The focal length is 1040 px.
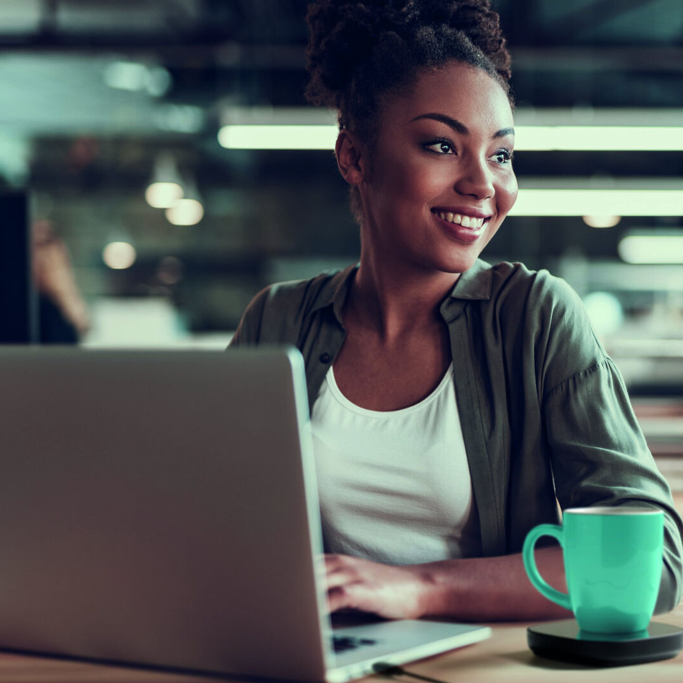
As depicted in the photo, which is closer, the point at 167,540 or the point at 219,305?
the point at 167,540

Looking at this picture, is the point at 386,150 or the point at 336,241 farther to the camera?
the point at 336,241

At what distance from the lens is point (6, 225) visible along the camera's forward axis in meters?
2.15

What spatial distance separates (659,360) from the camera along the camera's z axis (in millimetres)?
7989

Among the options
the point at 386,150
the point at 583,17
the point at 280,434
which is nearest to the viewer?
the point at 280,434

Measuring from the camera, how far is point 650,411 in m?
5.14

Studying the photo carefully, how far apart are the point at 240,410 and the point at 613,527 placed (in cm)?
33

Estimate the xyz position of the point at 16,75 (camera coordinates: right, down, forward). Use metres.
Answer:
(-2.51, -2.05, 7.95)

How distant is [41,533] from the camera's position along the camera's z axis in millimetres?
865

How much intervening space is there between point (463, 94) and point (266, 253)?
7212mm

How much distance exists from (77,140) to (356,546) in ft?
23.9

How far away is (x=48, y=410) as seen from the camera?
0.83m

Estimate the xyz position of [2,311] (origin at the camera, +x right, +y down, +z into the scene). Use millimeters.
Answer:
(-706, -62, 2153)

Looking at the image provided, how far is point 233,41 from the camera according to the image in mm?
7235

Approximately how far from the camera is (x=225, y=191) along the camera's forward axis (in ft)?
27.4

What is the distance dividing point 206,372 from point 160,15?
689cm

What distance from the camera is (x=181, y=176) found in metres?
8.17

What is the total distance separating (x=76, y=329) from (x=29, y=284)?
9.28ft

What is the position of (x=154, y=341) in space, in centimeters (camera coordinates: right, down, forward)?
(-141, 0, 787)

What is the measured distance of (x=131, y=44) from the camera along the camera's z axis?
6.49m

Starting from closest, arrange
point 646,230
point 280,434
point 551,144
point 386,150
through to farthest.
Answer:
point 280,434 < point 386,150 < point 551,144 < point 646,230

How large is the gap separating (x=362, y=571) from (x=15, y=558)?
1.02 feet

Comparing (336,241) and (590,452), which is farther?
(336,241)
